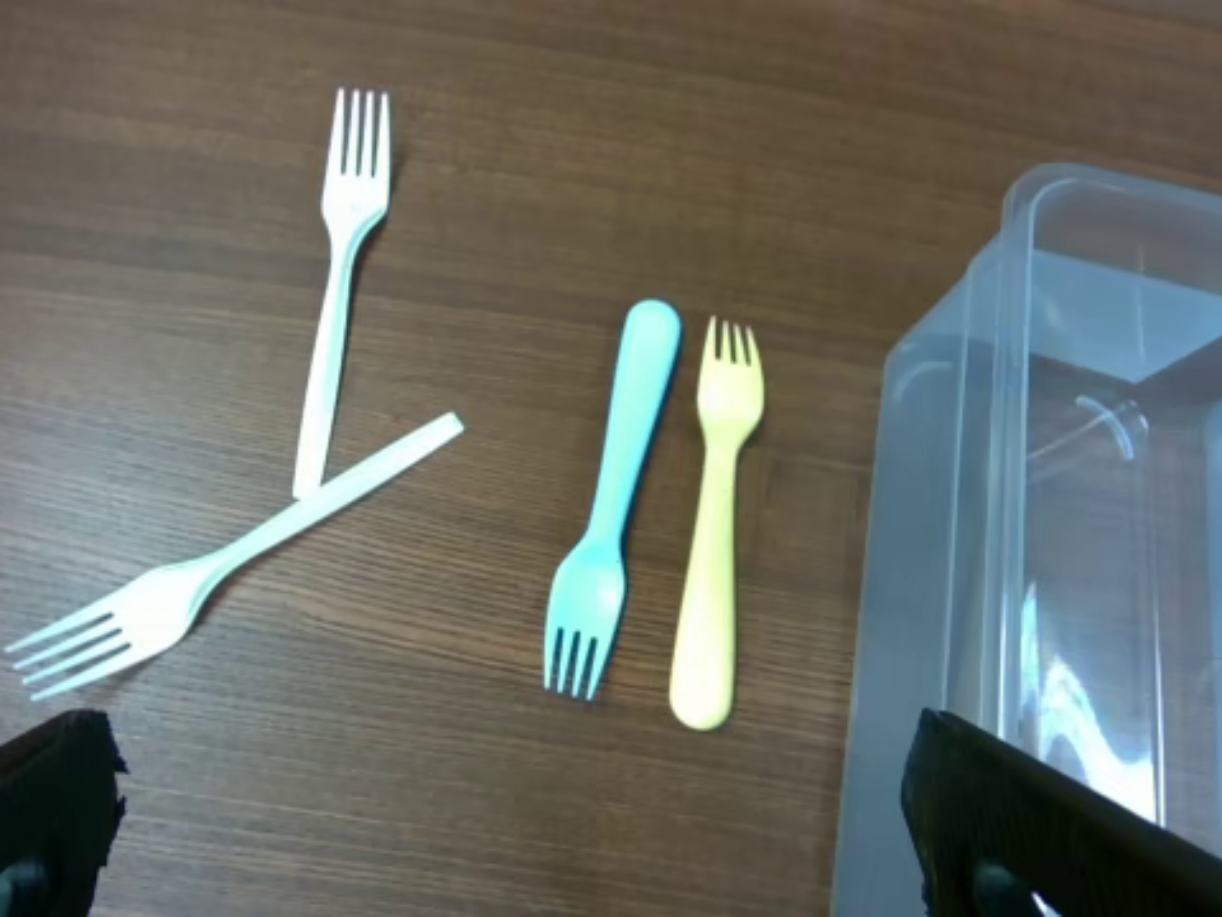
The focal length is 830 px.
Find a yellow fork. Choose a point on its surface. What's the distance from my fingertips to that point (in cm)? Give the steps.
Where the fingertips would meet: at (507, 753), depth ≈ 9.5 cm
Yellow fork: at (731, 368), depth ≈ 32.4 cm
Ahead = object depth - fingertip depth = 32.4 - 9.5 = 22.9 cm
Right of the fingertips ≈ 8.6 cm
Down from the fingertips ≈ -7.0 cm
Distance = √(ahead² + right² + down²) = √(22.9² + 8.6² + (-7.0)²) = 25.4 cm
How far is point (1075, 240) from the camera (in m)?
0.269
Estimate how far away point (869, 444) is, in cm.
32.6
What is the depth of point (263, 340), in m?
0.320
